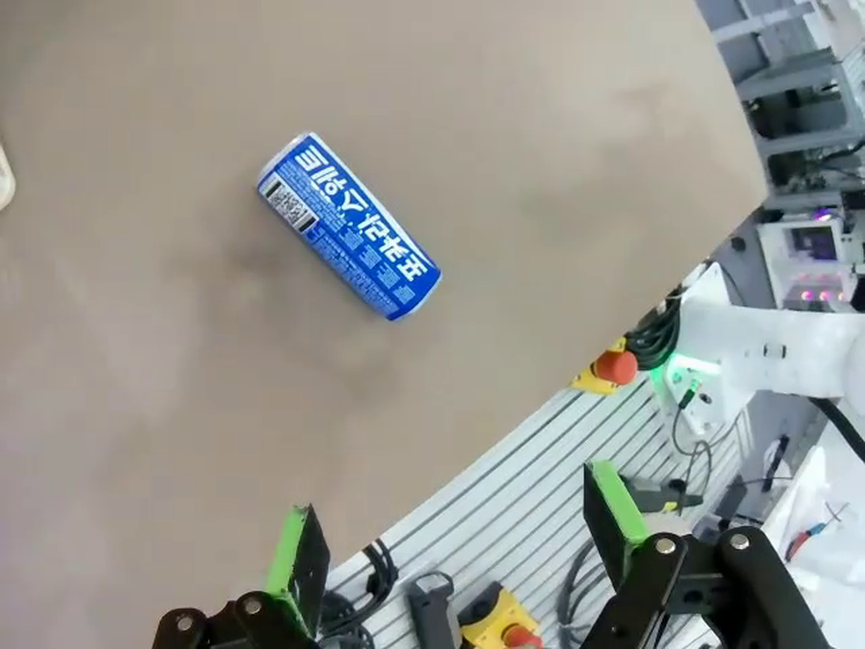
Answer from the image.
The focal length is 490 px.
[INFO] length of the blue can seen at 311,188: 0.14 m
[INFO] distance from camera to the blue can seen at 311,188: 0.30 m
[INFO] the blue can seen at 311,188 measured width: 0.05 m
